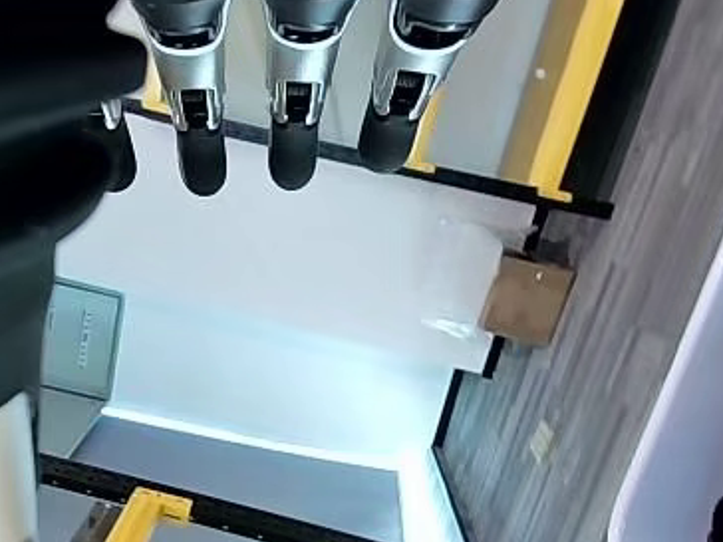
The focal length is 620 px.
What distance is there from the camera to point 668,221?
1.378 meters

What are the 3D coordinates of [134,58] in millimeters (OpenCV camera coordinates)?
(-23, -21, 61)

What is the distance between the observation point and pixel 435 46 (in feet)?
0.440

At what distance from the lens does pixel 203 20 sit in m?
0.134

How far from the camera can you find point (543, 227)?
1903 mm

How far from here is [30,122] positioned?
53 mm

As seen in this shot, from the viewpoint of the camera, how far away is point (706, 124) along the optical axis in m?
1.328

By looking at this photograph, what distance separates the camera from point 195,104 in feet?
0.551

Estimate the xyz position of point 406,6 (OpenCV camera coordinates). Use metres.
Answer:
(0.008, -0.049, 0.120)

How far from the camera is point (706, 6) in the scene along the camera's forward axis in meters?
1.407

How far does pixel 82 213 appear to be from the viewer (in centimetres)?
6.1

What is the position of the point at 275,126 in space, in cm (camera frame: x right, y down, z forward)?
(-2.6, -4.4, 18.9)
